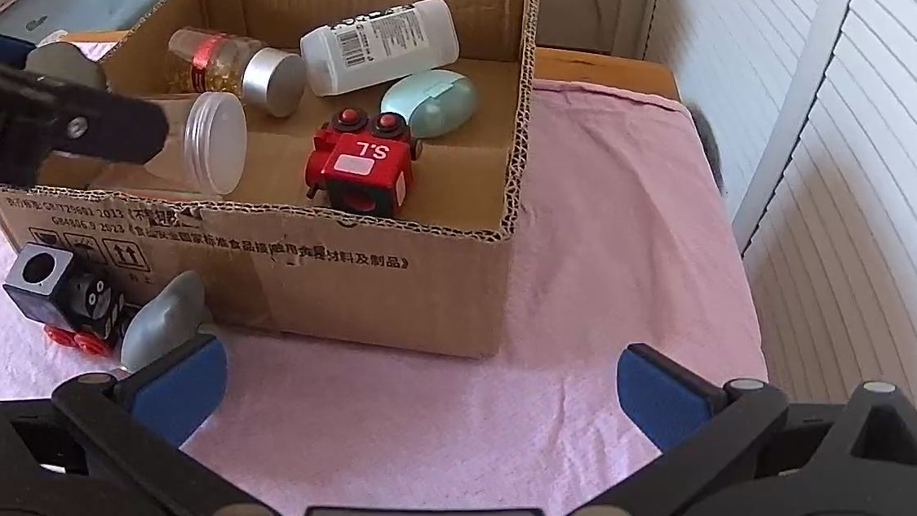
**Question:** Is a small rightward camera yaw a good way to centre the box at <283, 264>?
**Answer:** no

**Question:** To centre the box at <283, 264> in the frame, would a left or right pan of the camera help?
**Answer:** left

